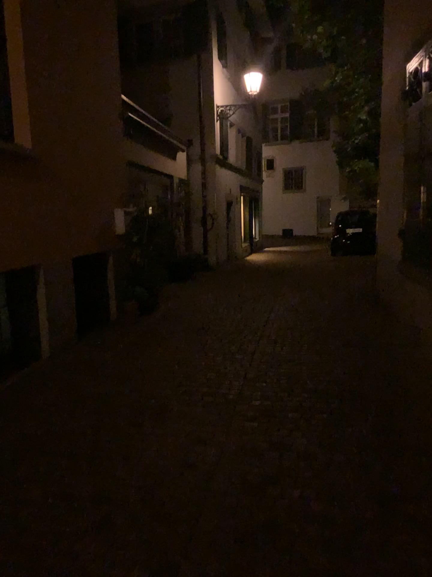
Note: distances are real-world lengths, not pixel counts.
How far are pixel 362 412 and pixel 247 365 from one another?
142 centimetres

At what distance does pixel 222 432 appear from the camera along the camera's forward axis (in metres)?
3.25

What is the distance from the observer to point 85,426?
3.35 m

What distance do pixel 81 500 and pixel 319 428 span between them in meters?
1.62

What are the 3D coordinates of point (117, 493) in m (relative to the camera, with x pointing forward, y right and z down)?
(2.57, -0.53, 1.13)

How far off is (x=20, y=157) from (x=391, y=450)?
384cm

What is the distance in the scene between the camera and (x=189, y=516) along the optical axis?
2385 millimetres

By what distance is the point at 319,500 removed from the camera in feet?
8.11

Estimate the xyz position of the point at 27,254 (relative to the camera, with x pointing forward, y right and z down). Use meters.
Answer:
(4.50, -1.77, -0.26)

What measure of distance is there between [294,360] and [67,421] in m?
2.30

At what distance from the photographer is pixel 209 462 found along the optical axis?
288 centimetres

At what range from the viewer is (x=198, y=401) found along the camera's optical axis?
12.4 feet

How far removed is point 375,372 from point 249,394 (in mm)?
1247

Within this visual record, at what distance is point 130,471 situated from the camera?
109 inches

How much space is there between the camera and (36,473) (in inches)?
109

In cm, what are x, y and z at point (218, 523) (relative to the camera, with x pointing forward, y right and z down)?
(233, 2, 117)

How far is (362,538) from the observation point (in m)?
2.16
